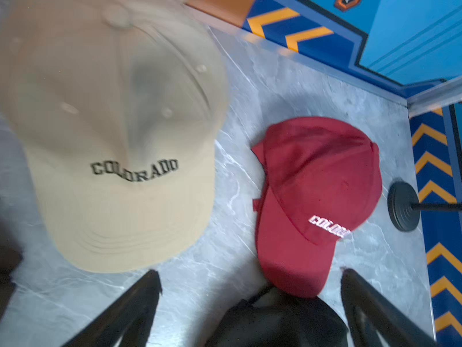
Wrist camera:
measured fingertip distance to the red cap seen at (318, 158) = 18.2 centimeters
claw alignment to the beige cap seen at (109, 80) = left by 9.4 centimeters and up by 8.0 centimeters
forward end effector travel left to the beige cap seen at (109, 80) = 7.6 centimeters
